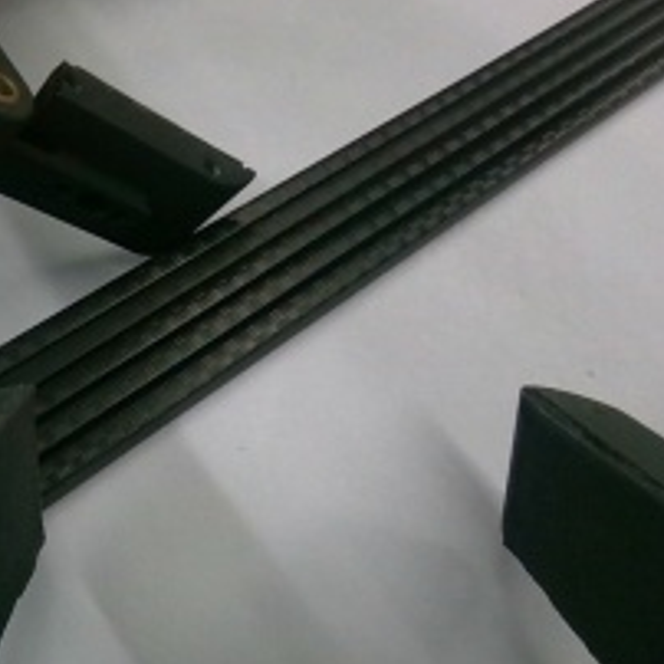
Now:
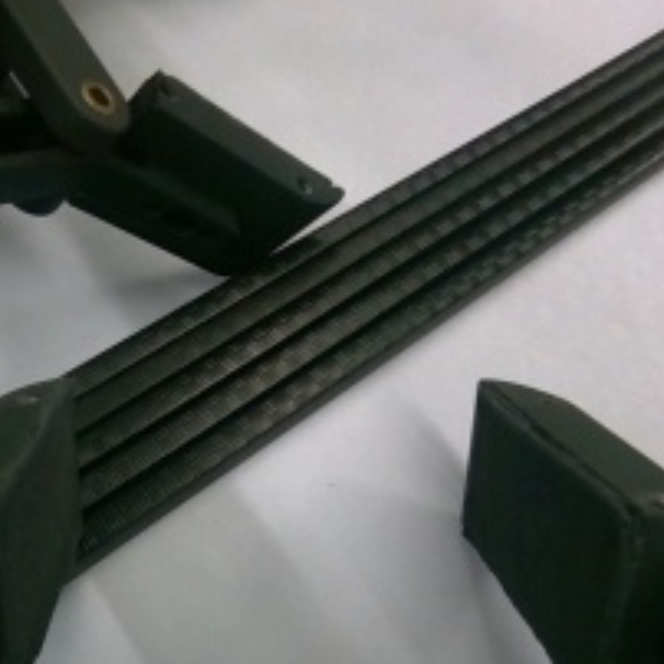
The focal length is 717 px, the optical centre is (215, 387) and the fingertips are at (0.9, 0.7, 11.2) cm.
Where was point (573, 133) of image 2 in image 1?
[482, 114]
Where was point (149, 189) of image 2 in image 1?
[59, 173]
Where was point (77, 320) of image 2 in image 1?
[11, 299]
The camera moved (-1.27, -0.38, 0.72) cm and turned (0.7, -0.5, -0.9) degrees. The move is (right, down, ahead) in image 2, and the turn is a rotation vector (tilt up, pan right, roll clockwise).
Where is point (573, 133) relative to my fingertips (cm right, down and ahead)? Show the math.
In image 1: (482, 114)
Lens distortion: small
Corrected for the turn = (482, 114) rotated by (-0.7, 0.5, 0.9) degrees = (492, 127)
Disparity in x = 492 − 573 = -81 px
Pixels from centre = 492 − 215 = 277 px
Depth = (focal length × move right − pixels from centre × move ahead) / disparity = (717 × (-1.27) − 277 × 0.72) / (-81) = (-910.59 − 199.44) / (-81) = -1110.03 / (-81) = 13.7 cm
Right of the camera = (x − centre x) × depth / focal length = (573 − 215) × 13.7 / 717 = 6.8 cm
Down from the camera = (y − centre y) × depth / focal length = (133 − 387) × 13.7 / 717 = -4.9 cm
Offset = (right, down, depth) − fingertips = (6.8, -4.9, 13.7) − (0.9, 0.7, 11.2) = (5.9, -5.6, 2.5) cm
Between the fingers? no
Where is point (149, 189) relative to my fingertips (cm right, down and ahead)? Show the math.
In image 1: (59, 173)
Lens distortion: small
Corrected for the turn = (59, 173) rotated by (-0.7, 0.5, 0.9) degrees = (69, 181)
Disparity in x = 69 − 149 = -80 px
Pixels from centre = 69 − 215 = -146 px
Depth = (focal length × move right − pixels from centre × move ahead) / disparity = (717 × (-1.27) − (-146) × 0.72) / (-80) = (-910.59 − (-105.12)) / (-80) = -805.47 / (-80) = 10.1 cm
Right of the camera = (x − centre x) × depth / focal length = (149 − 215) × 10.1 / 717 = -0.9 cm
Down from the camera = (y − centre y) × depth / focal length = (189 − 387) × 10.1 / 717 = -2.8 cm
Offset = (right, down, depth) − fingertips = (-0.9, -2.8, 10.1) − (0.9, 0.7, 11.2) = (-1.8, -3.5, -1.1) cm
Between the fingers? no
